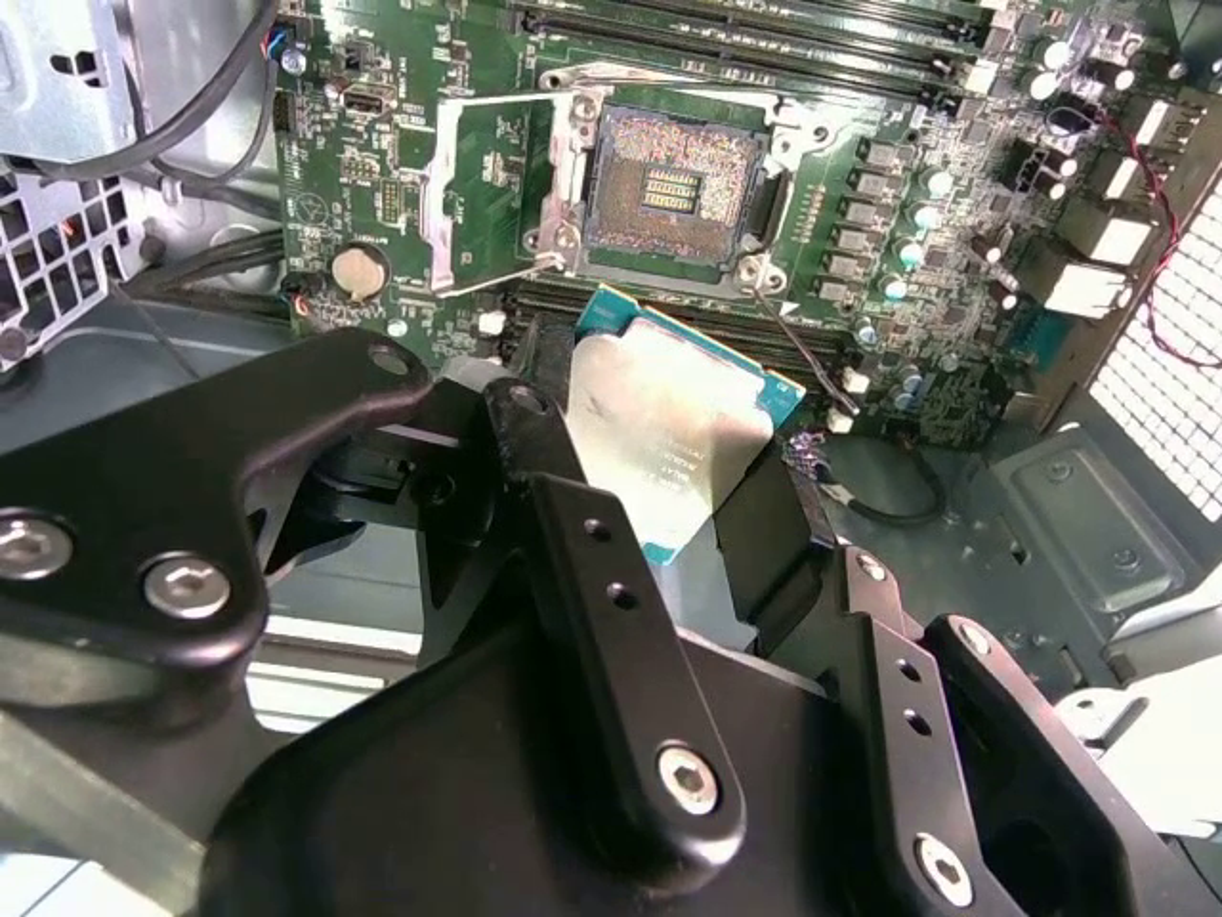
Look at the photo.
(1) I need to know whether the chip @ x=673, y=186 is too wide for fingers that open to 30 millimetres. Is it? Write 1 for yes and 0 for no.
Solution: 1
(2) For the chip @ x=673, y=186 to reach the location of the circuit board @ x=493, y=157, what distances along the camera's left/right, up/down and forward/back are needed?
Solution: Left by 65 millimetres; up by 10 millimetres; back by 2 millimetres
